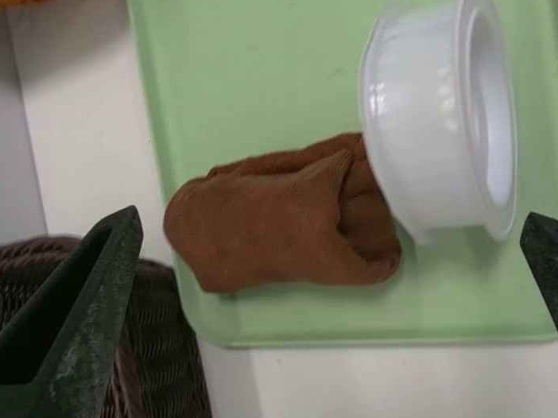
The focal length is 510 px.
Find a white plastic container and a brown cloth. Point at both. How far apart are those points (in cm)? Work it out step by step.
White plastic container: pixel (436, 86), depth ≈ 17.3 cm
Brown cloth: pixel (281, 219), depth ≈ 24.8 cm
Gap across the image ≈ 6.9 cm
Depth gap = 24.8 - 17.3 = 7.5 cm
Total distance = √(gap across the image² + depth gap²) = √(6.9² + 7.5²) = 10.2 cm
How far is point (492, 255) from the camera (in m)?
0.265
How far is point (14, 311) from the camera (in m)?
0.411
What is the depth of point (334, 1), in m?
0.287
